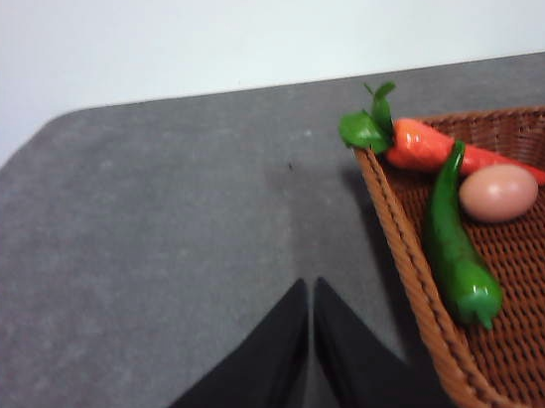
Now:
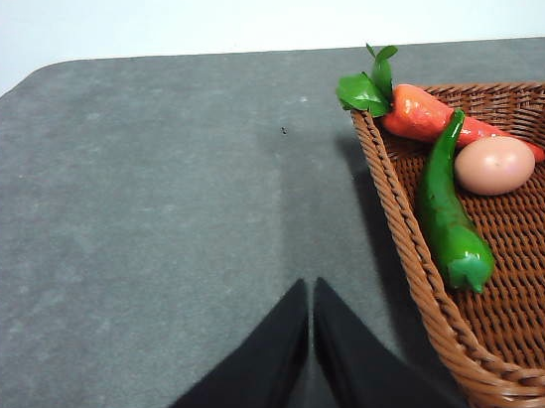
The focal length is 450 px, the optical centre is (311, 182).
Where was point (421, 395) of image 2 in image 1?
on the gripper
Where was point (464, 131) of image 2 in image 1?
[465, 161]
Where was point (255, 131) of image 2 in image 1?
[263, 169]
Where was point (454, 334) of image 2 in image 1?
[463, 376]
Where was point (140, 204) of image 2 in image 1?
[155, 251]
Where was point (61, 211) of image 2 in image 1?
[80, 263]
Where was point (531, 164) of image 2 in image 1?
[534, 190]
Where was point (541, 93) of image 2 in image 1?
[540, 117]
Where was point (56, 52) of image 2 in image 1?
[68, 101]
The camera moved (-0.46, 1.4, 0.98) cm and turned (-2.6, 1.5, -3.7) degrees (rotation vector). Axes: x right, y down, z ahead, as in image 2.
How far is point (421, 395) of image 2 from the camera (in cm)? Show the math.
Match in image 1: it moves with the camera, so can't triangulate
Depth ≈ 7.0 cm
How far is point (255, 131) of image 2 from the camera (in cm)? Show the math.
Match in image 1: (263, 169)
Lens distortion: small
Without the rotation = (263, 169) rotated by (2.6, -1.5, 3.7) degrees = (253, 145)
Disparity in y = 145 - 131 = 14 px
Pixels from centre = 145 - 182 = -37 px
Depth = (focal length * move down - pixels from centre * move ahead) / disparity = (450 * 1.4 - (-37) * 0.98) / 14 = (630 - (-36.26)) / 14 = 666.26 / 14 = 47.6 cm
